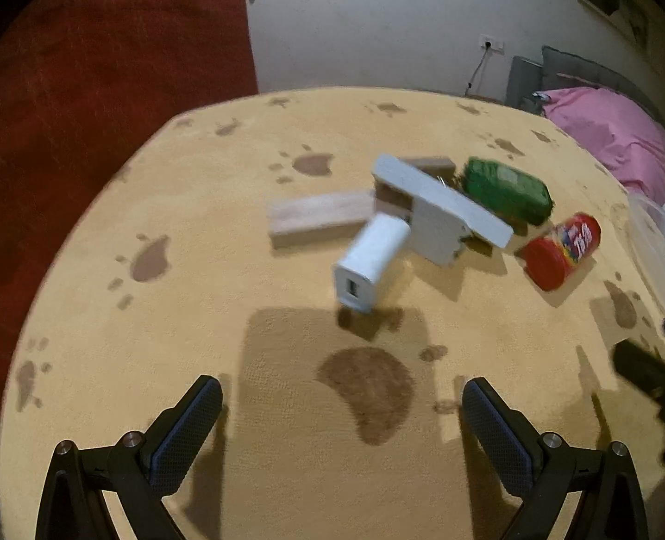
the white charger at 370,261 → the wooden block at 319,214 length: 60 mm
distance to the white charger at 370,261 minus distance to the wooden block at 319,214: -45 mm
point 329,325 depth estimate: 138 mm
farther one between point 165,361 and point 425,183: point 425,183
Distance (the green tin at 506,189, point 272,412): 184 mm
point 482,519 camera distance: 71 mm
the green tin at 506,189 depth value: 155 mm
